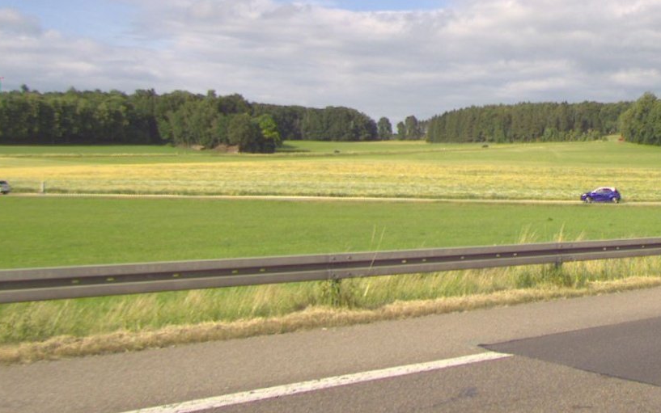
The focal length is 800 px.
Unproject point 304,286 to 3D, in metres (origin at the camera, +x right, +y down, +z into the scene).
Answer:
(-0.27, 0.93, 9.97)

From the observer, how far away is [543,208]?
69.8 m

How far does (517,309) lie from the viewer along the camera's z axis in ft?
33.1

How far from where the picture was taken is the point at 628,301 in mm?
10391

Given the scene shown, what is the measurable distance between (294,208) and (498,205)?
61.7 ft

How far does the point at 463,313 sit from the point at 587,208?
203 feet

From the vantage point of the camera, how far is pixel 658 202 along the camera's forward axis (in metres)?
70.6

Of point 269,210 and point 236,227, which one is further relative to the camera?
point 269,210

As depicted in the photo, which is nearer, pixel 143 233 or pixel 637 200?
pixel 143 233

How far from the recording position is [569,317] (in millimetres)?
9202

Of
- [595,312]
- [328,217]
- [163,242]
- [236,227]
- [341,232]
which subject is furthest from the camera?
[328,217]

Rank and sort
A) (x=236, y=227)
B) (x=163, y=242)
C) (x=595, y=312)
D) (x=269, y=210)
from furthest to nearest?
(x=269, y=210) > (x=236, y=227) > (x=163, y=242) > (x=595, y=312)

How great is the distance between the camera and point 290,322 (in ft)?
30.0

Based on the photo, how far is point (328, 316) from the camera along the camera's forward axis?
9424 mm

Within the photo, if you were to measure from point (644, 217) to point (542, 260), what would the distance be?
50.0 meters

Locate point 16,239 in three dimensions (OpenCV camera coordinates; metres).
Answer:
(-15.56, 1.60, 44.34)

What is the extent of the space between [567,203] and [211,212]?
31.9 m

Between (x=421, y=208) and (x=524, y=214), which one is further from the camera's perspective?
(x=421, y=208)

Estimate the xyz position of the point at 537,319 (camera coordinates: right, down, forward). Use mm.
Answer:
(2425, 1278, 9166)

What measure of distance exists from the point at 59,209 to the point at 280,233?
33.7 meters

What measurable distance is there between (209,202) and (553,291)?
73236mm

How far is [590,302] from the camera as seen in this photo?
10.4m

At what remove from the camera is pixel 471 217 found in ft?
197
